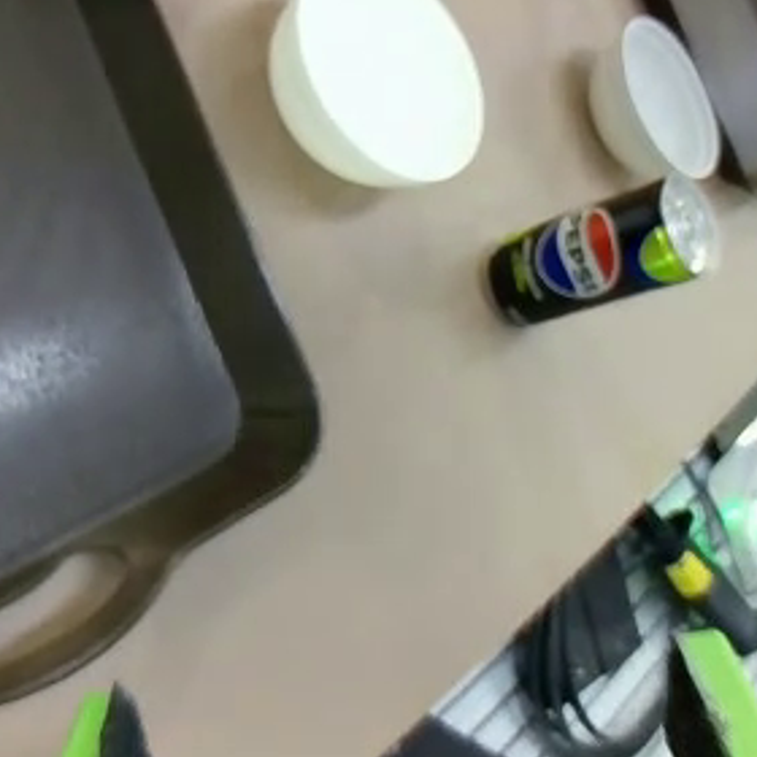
- I'm about to grab the can @ (644, 239). How wide is it, in inches? Roughly is fine.
- 2 in
- In this picture, how far from the camera is the can @ (644, 239), in inches? Roughly is fine.
- 17 in
- What's the z-distance of the bowl @ (374, 74) from the camera, in inches? Roughly is fine.
- 17 in
- How much distance lies between the can @ (644, 239) and the bowl @ (374, 74), point to point, in inches? Roughly is fine.
- 6 in
